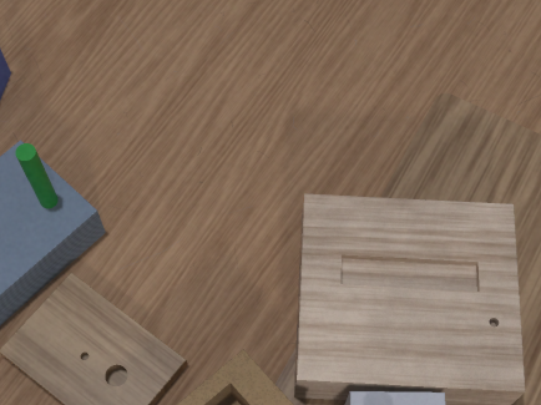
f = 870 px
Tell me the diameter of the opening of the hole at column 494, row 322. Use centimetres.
Around 0.6 centimetres
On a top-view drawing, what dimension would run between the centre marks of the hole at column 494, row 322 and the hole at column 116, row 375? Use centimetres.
Around 25.0 centimetres
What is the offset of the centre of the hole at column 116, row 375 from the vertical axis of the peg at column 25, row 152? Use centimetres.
Around 13.0 centimetres
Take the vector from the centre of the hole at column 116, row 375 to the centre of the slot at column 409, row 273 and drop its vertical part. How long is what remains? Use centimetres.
Around 20.5 centimetres
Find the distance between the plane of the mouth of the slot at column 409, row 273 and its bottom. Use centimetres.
Around 0.6 centimetres
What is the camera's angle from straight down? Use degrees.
Around 27°
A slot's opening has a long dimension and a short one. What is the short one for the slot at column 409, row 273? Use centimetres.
Around 2.1 centimetres
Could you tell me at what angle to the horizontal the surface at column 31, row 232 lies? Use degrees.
Around 0°
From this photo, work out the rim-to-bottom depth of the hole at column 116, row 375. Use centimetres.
Around 1.1 centimetres
